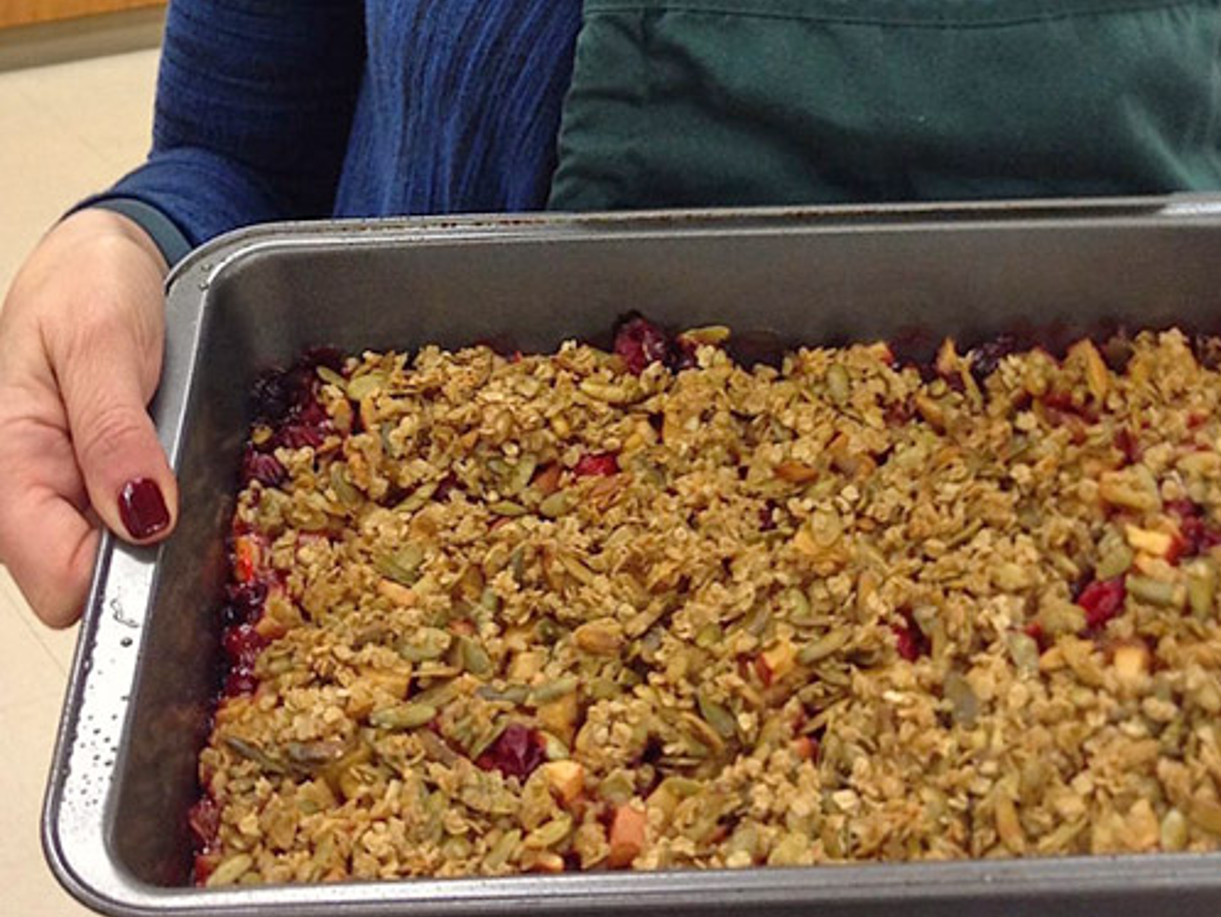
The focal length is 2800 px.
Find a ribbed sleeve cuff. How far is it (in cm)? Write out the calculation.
Position in the image: (148, 224)
Edges: (94, 197), (190, 248)
Size in the image = sqrt((190 - 94)^2 + (248 - 197)^2) = 109 px
Physical size ≈ 3.4 cm
Distance = focal length * physical size / size in the image = 2800 * 3.4 / 109 = 87.3 cm
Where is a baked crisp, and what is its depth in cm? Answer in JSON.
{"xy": [783, 614], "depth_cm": 80.6}
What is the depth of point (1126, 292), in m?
0.868
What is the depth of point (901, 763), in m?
0.758
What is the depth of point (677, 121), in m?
0.831
